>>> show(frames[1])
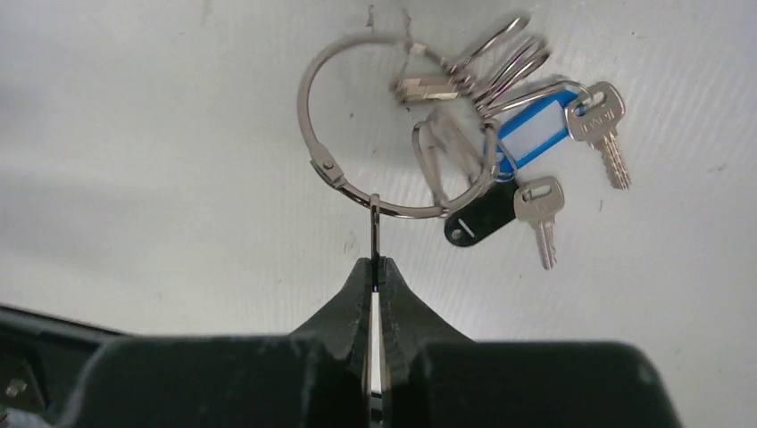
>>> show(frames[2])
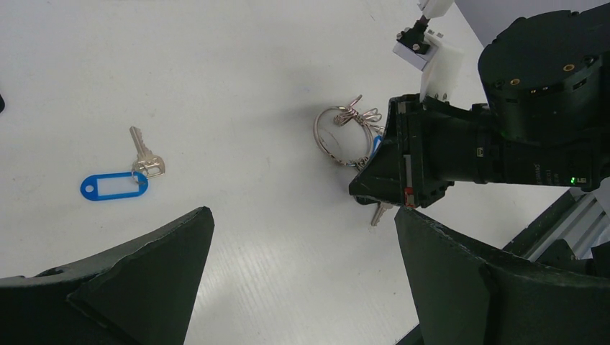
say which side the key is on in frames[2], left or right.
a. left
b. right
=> a. left
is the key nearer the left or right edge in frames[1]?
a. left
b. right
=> b. right
